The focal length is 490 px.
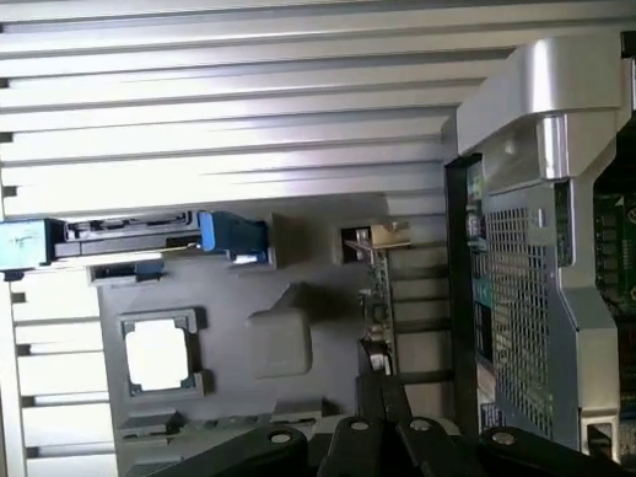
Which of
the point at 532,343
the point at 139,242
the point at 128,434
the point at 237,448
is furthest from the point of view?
the point at 128,434

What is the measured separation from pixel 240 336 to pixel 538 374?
0.209 m

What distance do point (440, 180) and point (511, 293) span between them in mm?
121

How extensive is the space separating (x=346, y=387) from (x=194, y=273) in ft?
0.459

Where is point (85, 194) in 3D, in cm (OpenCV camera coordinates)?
(-17.3, -3.2, 36.8)

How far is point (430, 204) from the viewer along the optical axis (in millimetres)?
358

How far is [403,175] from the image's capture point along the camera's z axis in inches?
14.12

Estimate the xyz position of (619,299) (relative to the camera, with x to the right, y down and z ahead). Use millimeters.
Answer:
(218, 44, 335)

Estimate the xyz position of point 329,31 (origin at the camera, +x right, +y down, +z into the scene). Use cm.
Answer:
(0.9, -15.3, 36.1)

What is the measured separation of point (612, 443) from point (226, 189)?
0.930 feet

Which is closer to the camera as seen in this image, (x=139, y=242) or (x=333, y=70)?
(x=139, y=242)

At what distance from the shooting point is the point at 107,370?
0.362m

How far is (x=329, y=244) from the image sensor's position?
35.7 cm

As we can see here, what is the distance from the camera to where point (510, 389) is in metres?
0.273

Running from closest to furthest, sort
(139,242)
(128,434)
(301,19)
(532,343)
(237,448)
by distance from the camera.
(237,448), (139,242), (532,343), (128,434), (301,19)

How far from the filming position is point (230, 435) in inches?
13.71

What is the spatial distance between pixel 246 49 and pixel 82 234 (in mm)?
211

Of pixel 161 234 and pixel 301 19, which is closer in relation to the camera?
pixel 161 234

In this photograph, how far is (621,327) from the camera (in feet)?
1.098

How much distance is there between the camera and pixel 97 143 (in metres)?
0.368

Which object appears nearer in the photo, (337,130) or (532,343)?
(532,343)

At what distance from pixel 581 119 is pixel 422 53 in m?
0.190

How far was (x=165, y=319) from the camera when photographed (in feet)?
1.139
